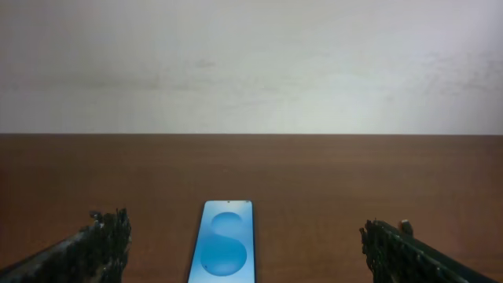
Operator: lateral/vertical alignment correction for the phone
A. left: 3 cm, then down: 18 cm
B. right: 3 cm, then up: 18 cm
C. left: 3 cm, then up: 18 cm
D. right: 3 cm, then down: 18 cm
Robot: A. left: 3 cm, then down: 18 cm
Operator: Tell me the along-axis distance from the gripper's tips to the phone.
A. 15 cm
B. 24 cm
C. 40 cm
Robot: A. 15 cm
